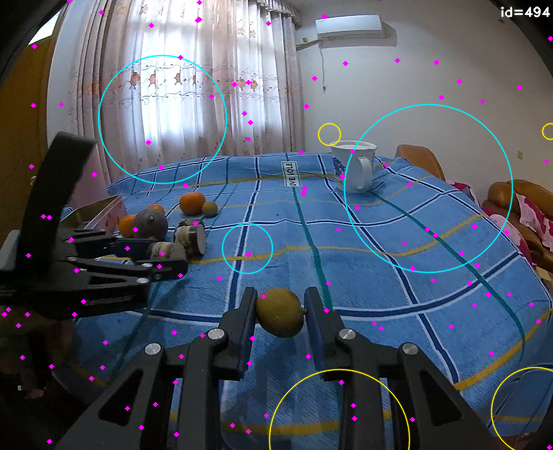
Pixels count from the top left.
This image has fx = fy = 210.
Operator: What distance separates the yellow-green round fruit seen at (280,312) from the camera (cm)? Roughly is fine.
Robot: 10 centimeters.
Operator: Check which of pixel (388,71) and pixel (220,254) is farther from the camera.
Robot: Pixel (388,71).
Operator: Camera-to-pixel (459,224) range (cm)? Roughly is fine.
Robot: 19 centimeters.
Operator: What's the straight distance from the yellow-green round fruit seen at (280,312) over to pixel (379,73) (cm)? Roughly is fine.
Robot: 268 centimeters.
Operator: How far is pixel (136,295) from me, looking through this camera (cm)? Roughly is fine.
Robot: 11 centimeters.
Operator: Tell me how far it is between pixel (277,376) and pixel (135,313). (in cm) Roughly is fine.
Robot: 13 centimeters.
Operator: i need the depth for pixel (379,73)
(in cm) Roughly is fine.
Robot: 164 centimeters.
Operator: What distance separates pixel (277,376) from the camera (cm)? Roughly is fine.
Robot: 11 centimeters.
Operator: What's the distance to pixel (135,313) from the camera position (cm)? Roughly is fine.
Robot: 15 centimeters.
